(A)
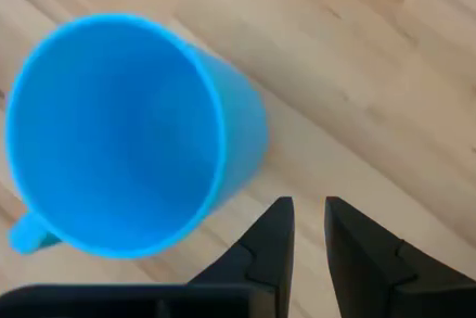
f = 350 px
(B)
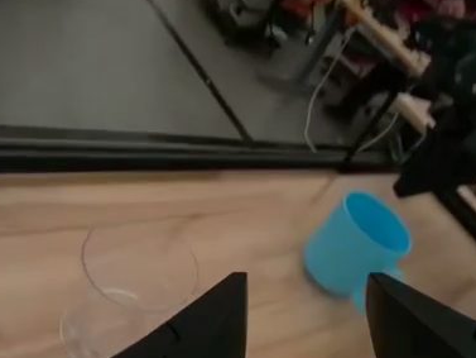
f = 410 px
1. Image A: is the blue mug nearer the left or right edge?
Left.
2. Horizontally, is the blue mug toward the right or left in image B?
Right.
